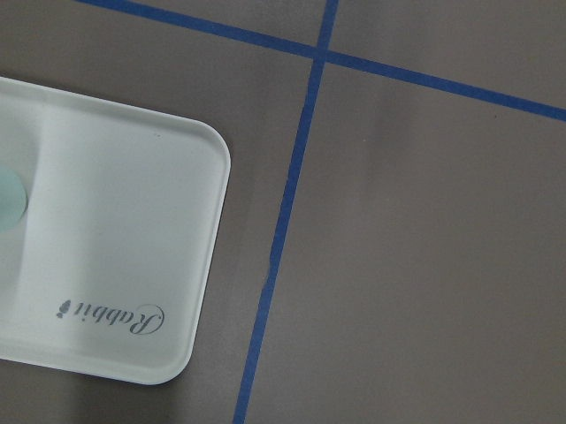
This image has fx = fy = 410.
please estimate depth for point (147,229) 34.6 centimetres.
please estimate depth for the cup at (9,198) 33.6 centimetres.
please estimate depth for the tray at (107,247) 34.5 centimetres.
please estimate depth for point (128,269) 34.7 centimetres.
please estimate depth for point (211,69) 34.4 centimetres.
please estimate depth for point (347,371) 36.9 centimetres.
